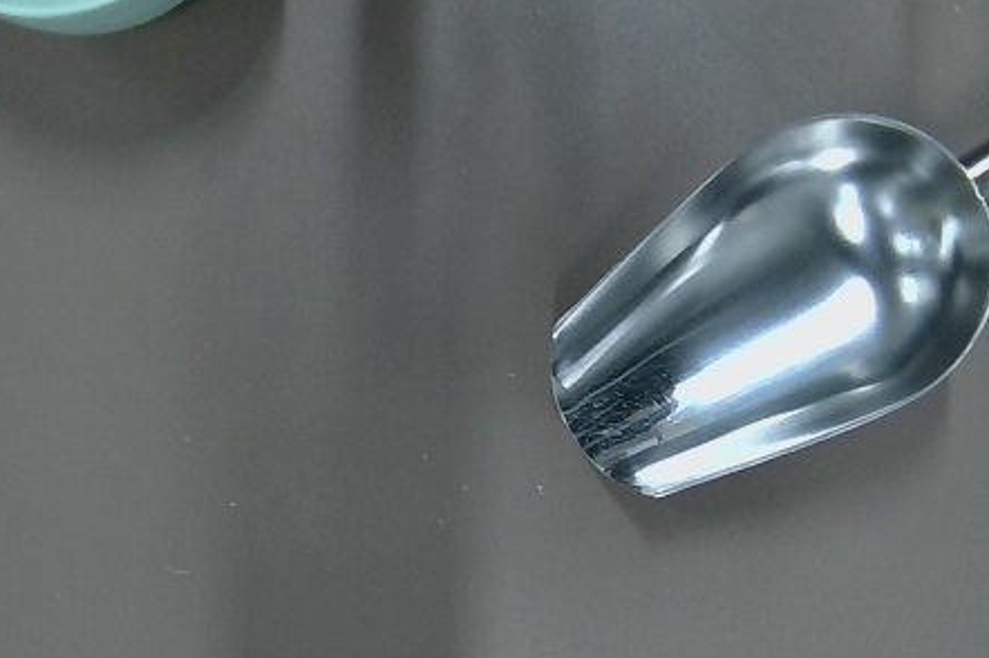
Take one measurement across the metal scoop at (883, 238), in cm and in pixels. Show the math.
True size ≈ 9.2 cm
Endpoints: (827, 117), (947, 372)
Size in the image = √((947 - 827)² + (372 - 117)²) = 282 px
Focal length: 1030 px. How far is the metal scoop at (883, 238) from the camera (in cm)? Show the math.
Distance from the camera = focal length × true size / size in the image = 1030 × 9.2 / 282 = 33.6 cm
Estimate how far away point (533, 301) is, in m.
0.38
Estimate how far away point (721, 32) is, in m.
0.38
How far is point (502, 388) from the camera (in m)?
0.38
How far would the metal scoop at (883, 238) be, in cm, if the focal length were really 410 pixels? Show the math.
Distance from the camera = focal length × true size / size in the image = 410 × 9.2 / 282 = 13.4 cm
